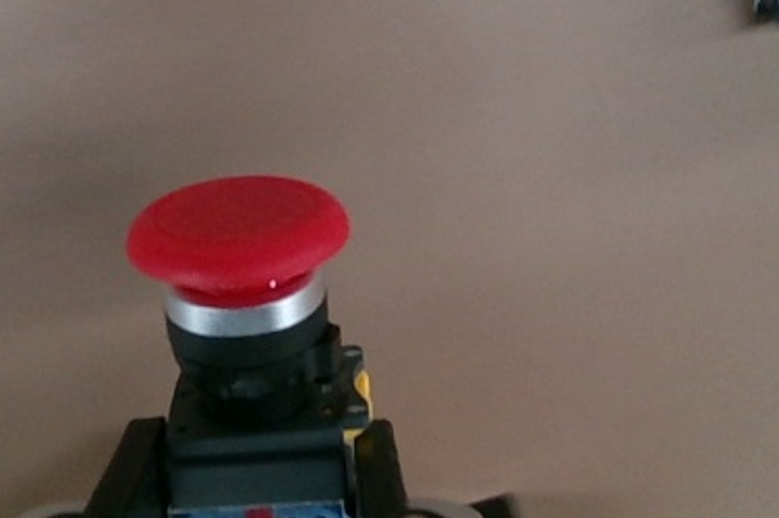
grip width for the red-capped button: 3.7 cm.
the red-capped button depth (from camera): 13.2 cm.
